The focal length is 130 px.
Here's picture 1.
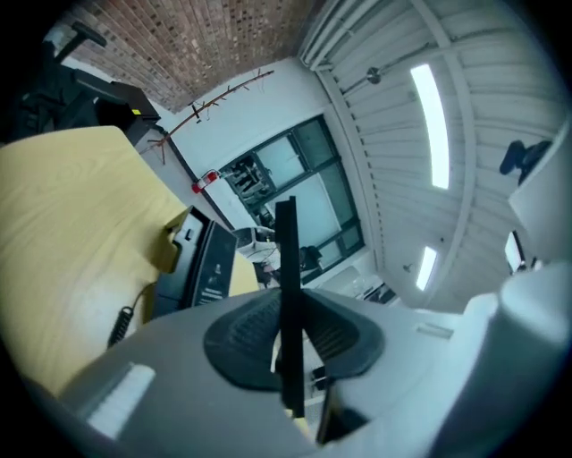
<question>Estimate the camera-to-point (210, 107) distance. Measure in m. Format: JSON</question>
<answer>{"estimate_m": 1.38}</answer>
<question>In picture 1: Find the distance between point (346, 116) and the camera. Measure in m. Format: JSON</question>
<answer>{"estimate_m": 1.79}</answer>
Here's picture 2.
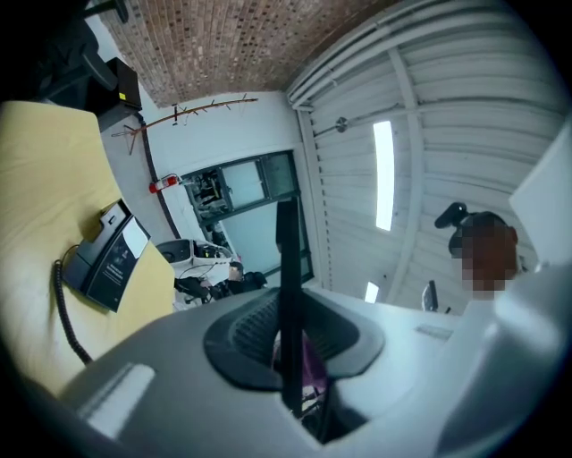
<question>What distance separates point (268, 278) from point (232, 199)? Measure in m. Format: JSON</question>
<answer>{"estimate_m": 1.98}</answer>
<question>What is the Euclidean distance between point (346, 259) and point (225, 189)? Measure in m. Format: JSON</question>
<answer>{"estimate_m": 2.72}</answer>
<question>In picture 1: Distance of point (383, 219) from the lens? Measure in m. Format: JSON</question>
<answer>{"estimate_m": 2.59}</answer>
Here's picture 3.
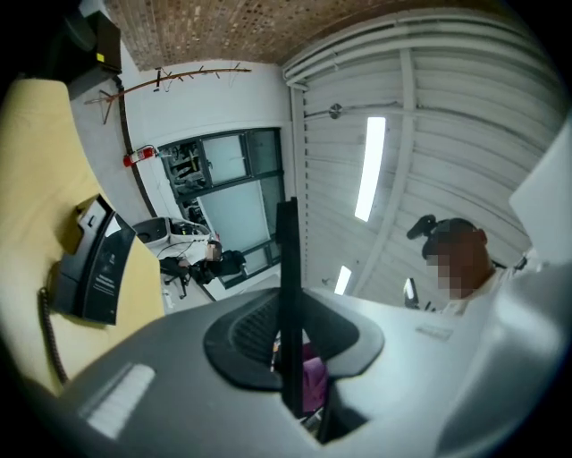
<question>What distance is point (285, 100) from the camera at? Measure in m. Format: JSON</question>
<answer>{"estimate_m": 1.82}</answer>
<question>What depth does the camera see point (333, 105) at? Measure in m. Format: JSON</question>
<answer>{"estimate_m": 1.16}</answer>
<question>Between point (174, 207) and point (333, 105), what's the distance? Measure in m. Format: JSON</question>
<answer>{"estimate_m": 2.57}</answer>
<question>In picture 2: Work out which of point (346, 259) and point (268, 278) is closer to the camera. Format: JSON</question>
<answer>{"estimate": "point (346, 259)"}</answer>
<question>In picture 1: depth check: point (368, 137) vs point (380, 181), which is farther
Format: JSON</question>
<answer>{"estimate": "point (380, 181)"}</answer>
